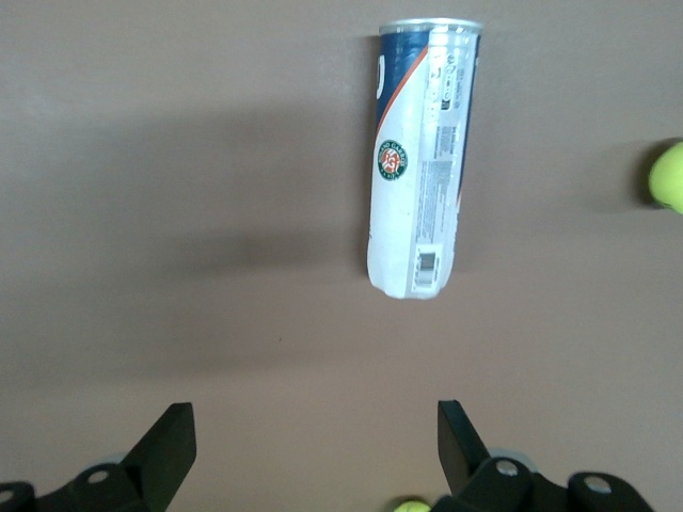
Please say distance from gripper finger tip until the tennis can seen at [418, 159]. Give it in centimetres.

From the end effector fingertips to the tennis can seen at [418, 159] it is 19.9 cm.

